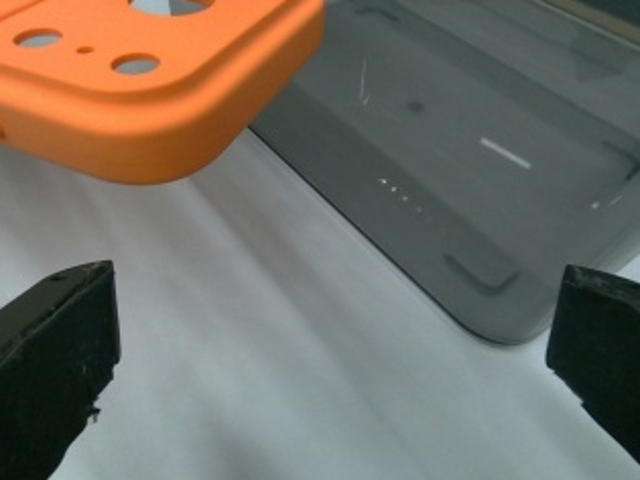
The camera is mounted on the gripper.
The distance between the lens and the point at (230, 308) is six inches.
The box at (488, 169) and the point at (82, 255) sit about seven inches from each other.
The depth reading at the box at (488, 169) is eight inches.
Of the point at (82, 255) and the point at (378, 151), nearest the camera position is the point at (82, 255).
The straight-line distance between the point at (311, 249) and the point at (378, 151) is three inches.
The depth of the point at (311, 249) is seven inches.
